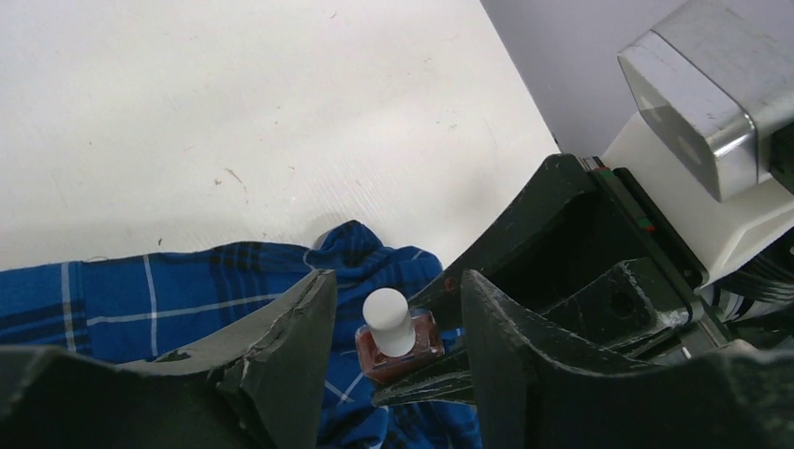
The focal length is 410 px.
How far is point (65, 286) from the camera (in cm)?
24.3
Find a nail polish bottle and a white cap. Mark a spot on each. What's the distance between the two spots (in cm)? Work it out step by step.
Nail polish bottle: at (398, 339), depth ≈ 15.1 cm
White cap: at (387, 315), depth ≈ 14.3 cm
Offset across the image ≈ 1.1 cm
Depth offset = 15.1 - 14.3 = 0.8 cm
Total distance = √(offset across the image² + depth offset²) = √(1.1² + 0.8²) = 1.4 cm
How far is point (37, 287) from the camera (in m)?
0.24
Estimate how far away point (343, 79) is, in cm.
45.2
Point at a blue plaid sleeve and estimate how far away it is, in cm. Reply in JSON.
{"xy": [124, 309], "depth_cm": 25.6}
